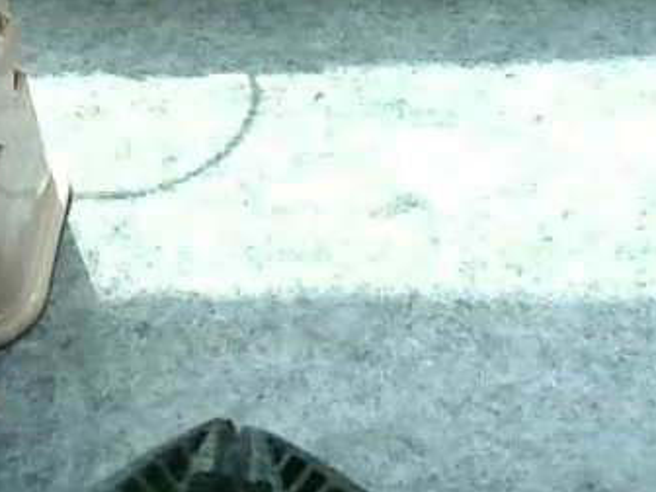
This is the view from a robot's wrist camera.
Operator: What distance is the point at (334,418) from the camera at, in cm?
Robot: About 21.2 cm from the camera.
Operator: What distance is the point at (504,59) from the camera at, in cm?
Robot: About 31.0 cm from the camera.
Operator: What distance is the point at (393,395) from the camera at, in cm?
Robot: About 21.7 cm from the camera.
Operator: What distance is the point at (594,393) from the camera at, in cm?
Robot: About 22.1 cm from the camera.
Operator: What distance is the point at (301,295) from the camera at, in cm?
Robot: About 23.6 cm from the camera.
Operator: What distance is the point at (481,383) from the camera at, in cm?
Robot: About 22.1 cm from the camera.
